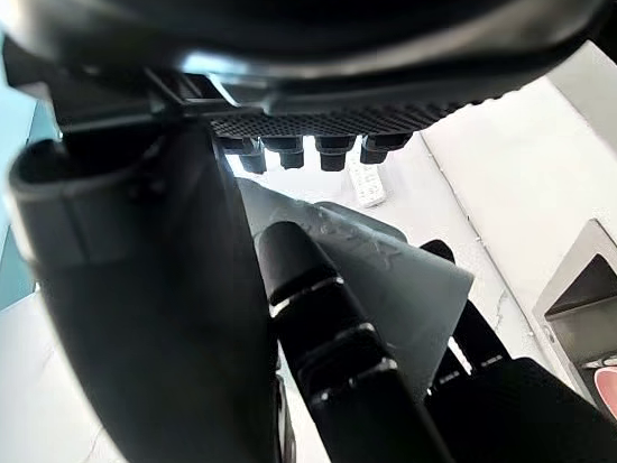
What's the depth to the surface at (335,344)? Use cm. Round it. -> About 8 centimeters.
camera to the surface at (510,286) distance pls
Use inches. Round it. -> About 25 inches.
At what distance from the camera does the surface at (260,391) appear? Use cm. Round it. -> About 7 centimeters.
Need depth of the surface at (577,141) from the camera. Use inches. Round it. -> About 10 inches.
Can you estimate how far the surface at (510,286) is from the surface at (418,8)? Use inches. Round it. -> About 28 inches.
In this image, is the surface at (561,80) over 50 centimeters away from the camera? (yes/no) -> No.
